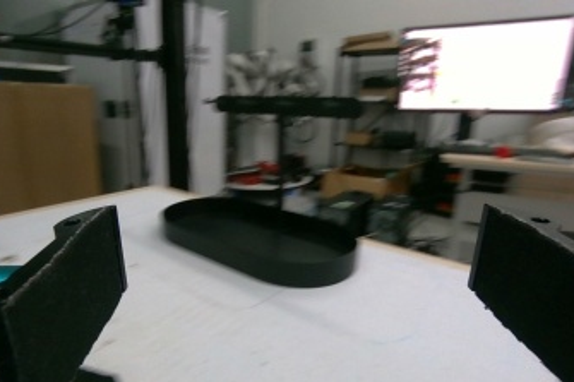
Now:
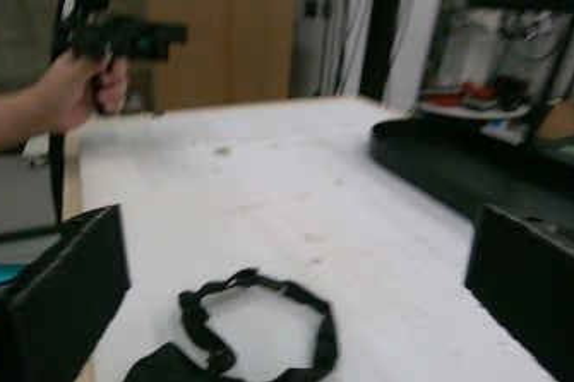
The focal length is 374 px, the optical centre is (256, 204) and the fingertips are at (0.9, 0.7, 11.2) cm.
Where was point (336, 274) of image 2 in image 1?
[128, 349]
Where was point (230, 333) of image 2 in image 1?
out of view
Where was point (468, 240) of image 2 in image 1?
[245, 290]
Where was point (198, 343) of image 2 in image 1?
out of view
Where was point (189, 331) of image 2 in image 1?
out of view
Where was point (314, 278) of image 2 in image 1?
[105, 358]
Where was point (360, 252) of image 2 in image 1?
[151, 323]
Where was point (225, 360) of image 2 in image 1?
out of view
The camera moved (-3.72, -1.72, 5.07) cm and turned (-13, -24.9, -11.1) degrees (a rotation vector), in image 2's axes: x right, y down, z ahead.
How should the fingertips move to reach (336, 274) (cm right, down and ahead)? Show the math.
Same point in image 1: (128, 349)
Lens distortion: small
Corrected for the turn = (128, 349) rotated by (13, 24.9, 11.1) degrees = (282, 243)
Disparity in x = 282 − 336 = -54 px
Pixels from centre = 282 − 256 = 26 px
Depth = (focal length × move right − pixels from centre × move ahead) ÷ disparity = (374 × (-3.72) − 26 × 5.07) ÷ (-54) = (-1391.28 − 131.82) ÷ (-54) = -1523.1 ÷ (-54) = 28.2 cm
Right of the camera = (x − centre x) × depth ÷ focal length = (336 − 256) × 28.2 ÷ 374 = 6.0 cm
Down from the camera = (y − centre y) × depth ÷ focal length = (274 − 204) × 28.2 ÷ 374 = 5.3 cm
Offset = (right, down, depth) − fingertips = (6.0, 5.3, 28.2) − (0.9, 0.7, 11.2) = (5.1, 4.6, 17.0) cm
Between the fingers? no
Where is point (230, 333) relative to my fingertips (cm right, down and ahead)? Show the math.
Same point in image 1: out of view, so can't triangulate
Estimated depth ≈ 22.5 cm
Right of the camera = (x − centre x) × depth ÷ focal length = (230 − 256) × 22.5 ÷ 374 = -1.6 cm
Down from the camera = (y − centre y) × depth ÷ focal length = (333 − 204) × 22.5 ÷ 374 = 7.8 cm
Offset = (right, down, depth) − fingertips = (-1.6, 7.8, 22.5) − (0.9, 0.7, 11.2) = (-2.5, 7.1, 11.3) cm
Between the fingers? no
